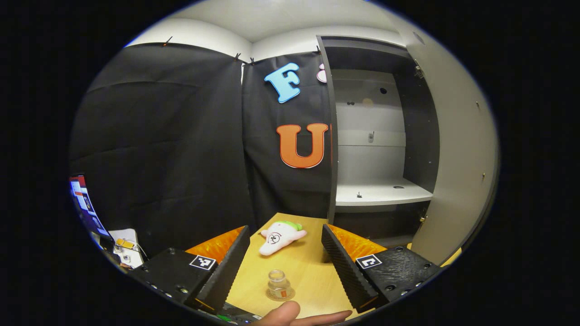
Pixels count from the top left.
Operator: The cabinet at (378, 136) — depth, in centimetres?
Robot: Approximately 51 cm.
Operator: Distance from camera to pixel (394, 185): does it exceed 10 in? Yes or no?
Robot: Yes.
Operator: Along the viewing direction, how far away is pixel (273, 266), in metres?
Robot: Approximately 0.41 m.
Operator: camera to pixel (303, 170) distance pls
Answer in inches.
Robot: Approximately 33 in.
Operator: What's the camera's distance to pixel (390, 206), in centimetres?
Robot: Approximately 52 cm.
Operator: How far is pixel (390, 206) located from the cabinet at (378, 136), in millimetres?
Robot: Approximately 370 mm.
